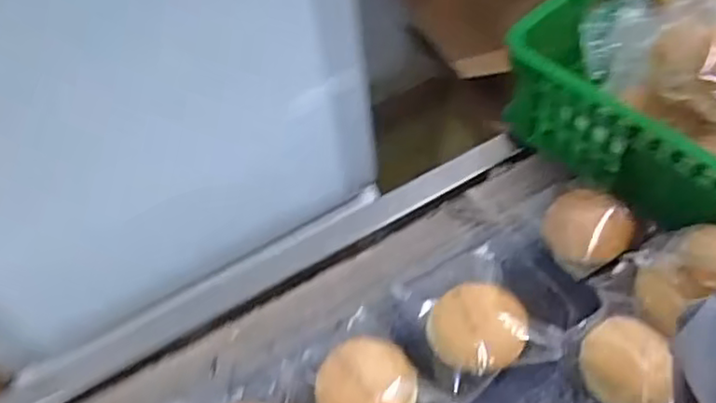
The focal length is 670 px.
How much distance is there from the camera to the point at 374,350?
684mm

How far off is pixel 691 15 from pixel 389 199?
16.76 inches

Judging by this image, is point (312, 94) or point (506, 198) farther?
point (312, 94)

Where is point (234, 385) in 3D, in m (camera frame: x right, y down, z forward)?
(-0.132, 0.197, 0.716)

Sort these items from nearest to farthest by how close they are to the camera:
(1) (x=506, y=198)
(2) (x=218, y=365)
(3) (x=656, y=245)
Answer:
1. (3) (x=656, y=245)
2. (2) (x=218, y=365)
3. (1) (x=506, y=198)

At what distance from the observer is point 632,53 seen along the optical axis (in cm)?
83.7

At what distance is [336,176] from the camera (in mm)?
1062

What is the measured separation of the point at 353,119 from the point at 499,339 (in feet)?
1.42

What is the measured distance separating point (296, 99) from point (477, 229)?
363 millimetres

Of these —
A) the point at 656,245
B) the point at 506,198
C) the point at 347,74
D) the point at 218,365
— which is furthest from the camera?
the point at 347,74

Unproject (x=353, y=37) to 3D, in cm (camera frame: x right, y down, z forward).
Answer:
(-0.6, -21.9, 89.6)

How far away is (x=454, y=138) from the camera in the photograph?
1.61 m

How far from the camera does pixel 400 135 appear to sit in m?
1.61

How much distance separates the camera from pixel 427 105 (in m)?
1.55

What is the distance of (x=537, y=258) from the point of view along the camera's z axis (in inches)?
29.75

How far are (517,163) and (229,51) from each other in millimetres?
448

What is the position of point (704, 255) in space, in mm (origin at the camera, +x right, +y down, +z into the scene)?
(325, 50, 626)

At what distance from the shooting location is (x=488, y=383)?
667mm

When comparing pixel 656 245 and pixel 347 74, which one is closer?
pixel 656 245

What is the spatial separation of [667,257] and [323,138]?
544 mm

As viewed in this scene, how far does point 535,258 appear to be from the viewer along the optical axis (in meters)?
0.76

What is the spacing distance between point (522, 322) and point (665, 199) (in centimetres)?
22.7

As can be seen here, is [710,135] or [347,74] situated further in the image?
[347,74]
